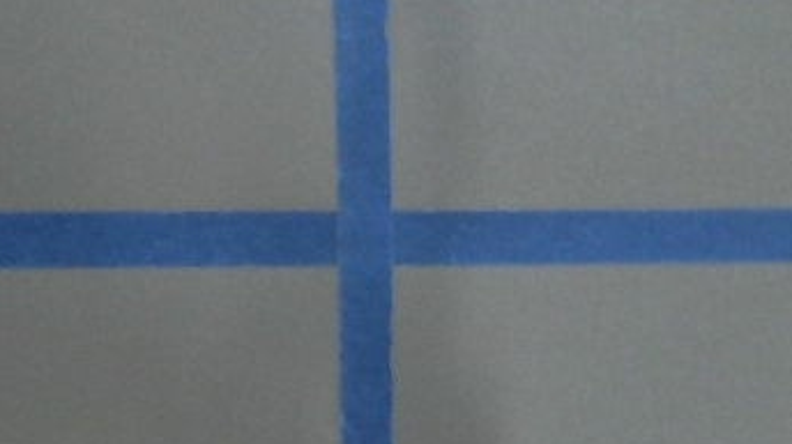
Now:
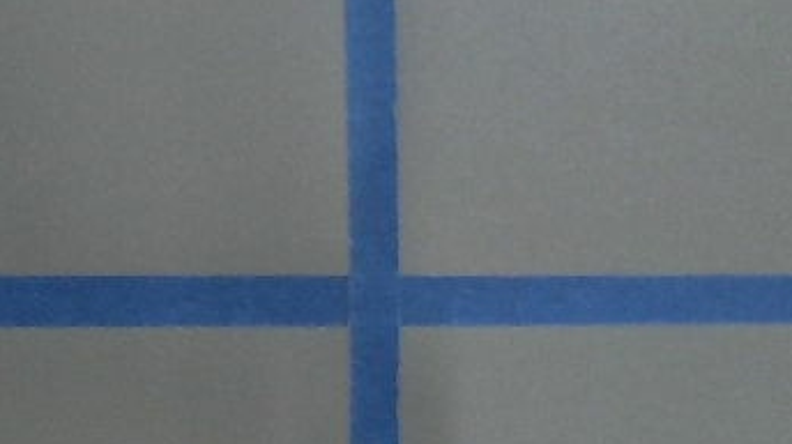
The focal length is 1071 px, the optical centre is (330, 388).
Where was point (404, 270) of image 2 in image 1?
[397, 204]
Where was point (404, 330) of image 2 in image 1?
[397, 270]
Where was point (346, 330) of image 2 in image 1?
[335, 270]
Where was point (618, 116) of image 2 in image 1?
[630, 35]
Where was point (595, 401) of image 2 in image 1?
[604, 347]
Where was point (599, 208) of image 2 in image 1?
[610, 136]
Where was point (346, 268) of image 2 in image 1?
[335, 202]
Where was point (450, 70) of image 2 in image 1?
out of view
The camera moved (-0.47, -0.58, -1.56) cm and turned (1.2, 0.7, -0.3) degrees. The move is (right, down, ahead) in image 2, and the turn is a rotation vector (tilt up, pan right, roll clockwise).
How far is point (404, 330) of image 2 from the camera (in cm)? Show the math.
In image 1: (397, 270)
Lens distortion: small
With the camera's turn undone = (397, 270) rotated by (-1.2, -0.7, 0.3) degrees = (384, 293)
Parallax in y = 293 − 330 = -37 px
Pixels from centre = 293 − 388 = -95 px
Depth = (focal length × move down − pixels from centre × move ahead) ÷ parallax = (1071 × (-0.58) − (-95) × (-1.56)) ÷ (-37) = (-621.18 − 148.2) ÷ (-37) = -769.38 ÷ (-37) = 20.8 cm
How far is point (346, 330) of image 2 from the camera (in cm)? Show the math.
In image 1: (335, 270)
Lens distortion: small
With the camera's turn undone = (335, 270) rotated by (-1.2, -0.7, 0.3) degrees = (322, 293)
Parallax in y = 293 − 330 = -37 px
Pixels from centre = 293 − 388 = -95 px
Depth = (focal length × move down − pixels from centre × move ahead) ÷ parallax = (1071 × (-0.58) − (-95) × (-1.56)) ÷ (-37) = (-621.18 − 148.2) ÷ (-37) = -769.38 ÷ (-37) = 20.8 cm
